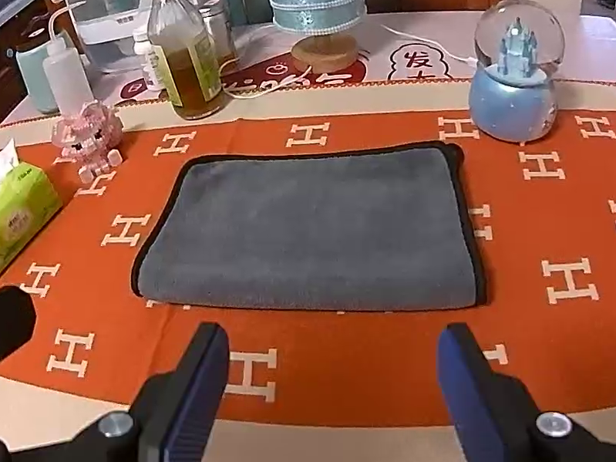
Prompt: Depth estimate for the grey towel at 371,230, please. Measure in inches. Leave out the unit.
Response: 16.2

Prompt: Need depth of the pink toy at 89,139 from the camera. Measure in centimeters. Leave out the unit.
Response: 51.7

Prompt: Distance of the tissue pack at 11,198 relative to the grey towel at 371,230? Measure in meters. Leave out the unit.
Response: 0.393

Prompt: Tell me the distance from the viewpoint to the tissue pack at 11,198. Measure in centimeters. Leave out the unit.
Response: 43.9

